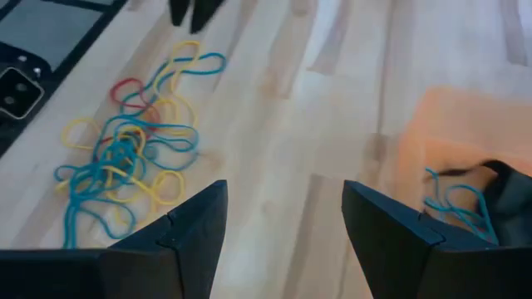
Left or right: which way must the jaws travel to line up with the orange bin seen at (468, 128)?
right
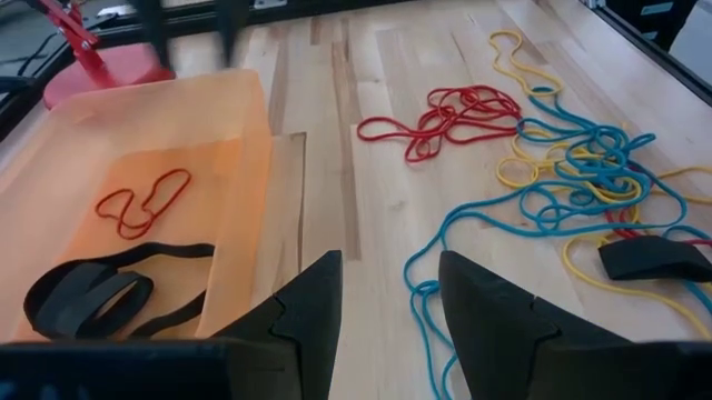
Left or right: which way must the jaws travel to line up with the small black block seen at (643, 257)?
right
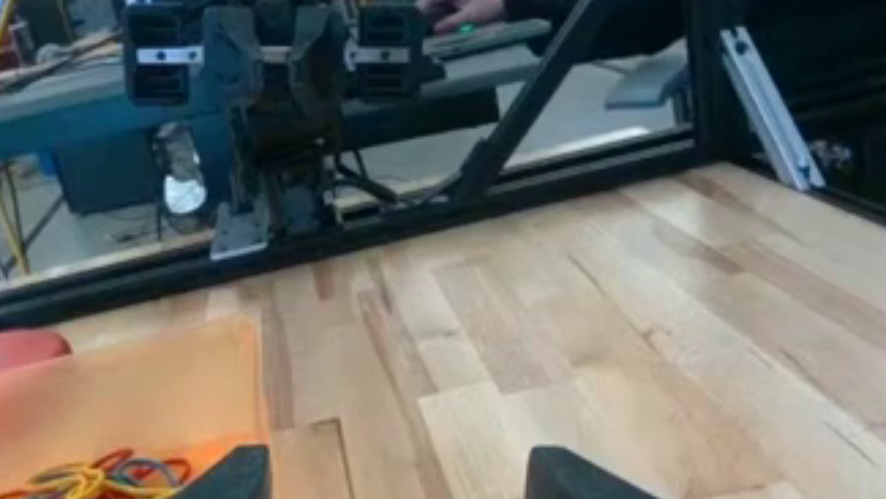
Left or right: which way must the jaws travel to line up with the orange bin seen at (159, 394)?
left
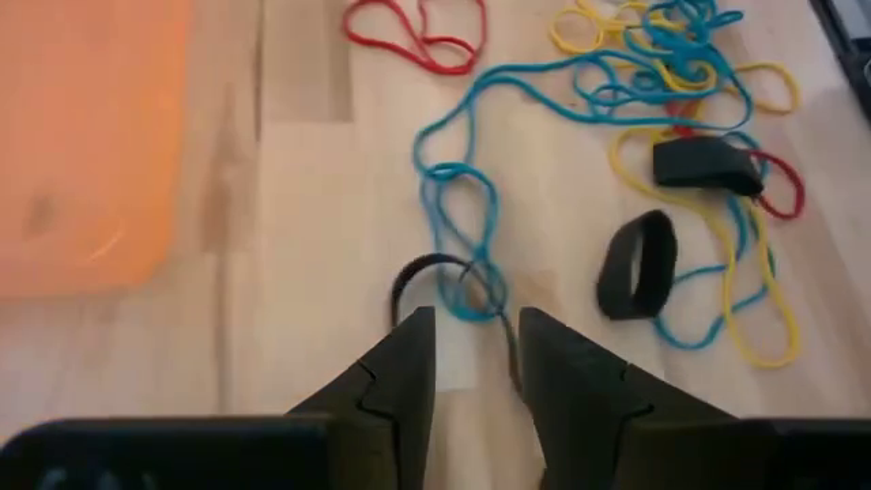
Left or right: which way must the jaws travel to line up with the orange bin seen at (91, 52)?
left
